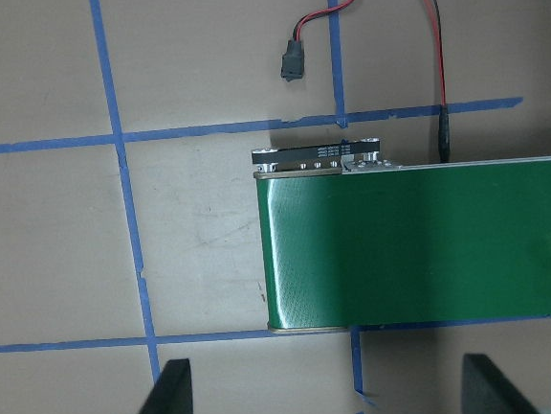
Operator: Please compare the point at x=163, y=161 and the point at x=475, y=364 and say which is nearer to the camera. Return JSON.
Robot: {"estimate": "point at x=475, y=364"}
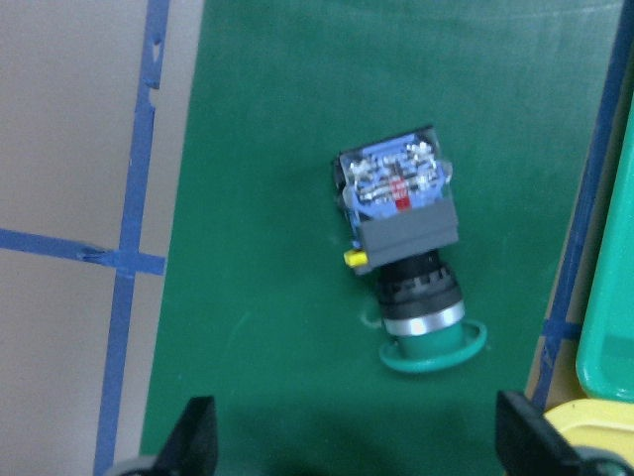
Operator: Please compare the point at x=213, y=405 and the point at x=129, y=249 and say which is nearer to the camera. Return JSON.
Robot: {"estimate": "point at x=213, y=405"}
